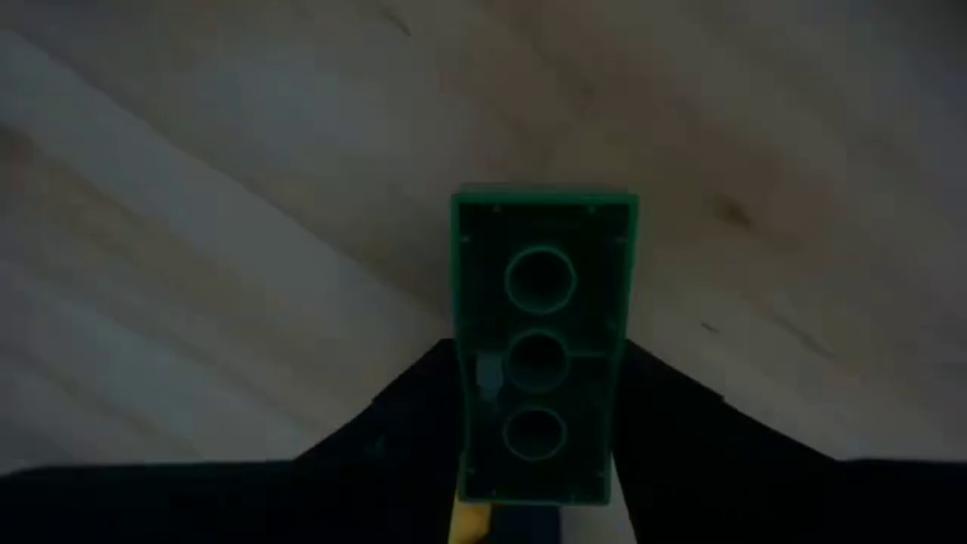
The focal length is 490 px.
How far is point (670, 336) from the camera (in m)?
0.13
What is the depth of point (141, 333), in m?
0.15
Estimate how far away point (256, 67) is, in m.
0.12
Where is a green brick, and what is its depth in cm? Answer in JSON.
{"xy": [541, 263], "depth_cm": 8.9}
